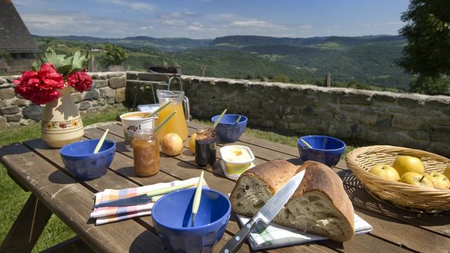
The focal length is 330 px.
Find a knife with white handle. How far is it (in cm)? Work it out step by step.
Pixel: (145, 197)
Endpoints: (98, 206), (195, 184)
Apparent size = sqrt((195 - 98)^2 + (206 - 184)^2) = 99 px
True size: about 20.7 cm
Distance from the camera = focal length * true size / apparent size = 330 * 20.7 / 99 = 69.0 cm
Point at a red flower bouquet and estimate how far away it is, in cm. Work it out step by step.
Pixel: (53, 77)
Endpoints: (15, 91), (89, 57)
Apparent size = sqrt((89 - 15)^2 + (91 - 57)^2) = 81 px
True size: about 23.0 cm
Distance from the camera = focal length * true size / apparent size = 330 * 23.0 / 81 = 93.7 cm
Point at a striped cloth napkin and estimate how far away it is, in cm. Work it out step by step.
Pixel: (290, 235)
Endpoints: (247, 237), (371, 229)
Apparent size = sqrt((371 - 247)^2 + (237 - 229)^2) = 124 px
True size: about 22.1 cm
Distance from the camera = focal length * true size / apparent size = 330 * 22.1 / 124 = 58.8 cm
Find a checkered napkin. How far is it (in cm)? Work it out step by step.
Pixel: (127, 211)
Endpoints: (91, 213), (203, 180)
Apparent size = sqrt((203 - 91)^2 + (213 - 180)^2) = 117 px
True size: about 23.5 cm
Distance from the camera = focal length * true size / apparent size = 330 * 23.5 / 117 = 66.3 cm
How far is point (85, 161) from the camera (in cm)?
77.8
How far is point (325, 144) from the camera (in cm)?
92.4
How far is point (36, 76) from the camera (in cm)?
90.7
